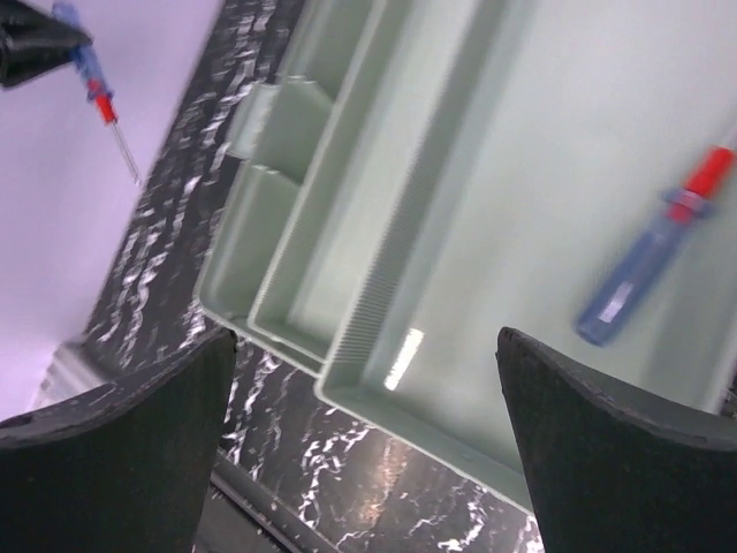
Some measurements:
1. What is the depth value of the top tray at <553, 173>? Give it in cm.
Approximately 25.0 centimeters.
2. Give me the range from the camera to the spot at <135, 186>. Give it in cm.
Approximately 75.9 centimeters.
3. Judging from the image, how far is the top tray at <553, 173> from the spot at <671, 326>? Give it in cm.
Approximately 9.9 centimeters.
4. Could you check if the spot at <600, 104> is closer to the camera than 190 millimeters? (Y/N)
N.
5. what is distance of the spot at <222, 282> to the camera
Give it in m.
Approximately 0.493 meters.
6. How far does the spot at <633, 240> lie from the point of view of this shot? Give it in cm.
Approximately 22.5 centimeters.
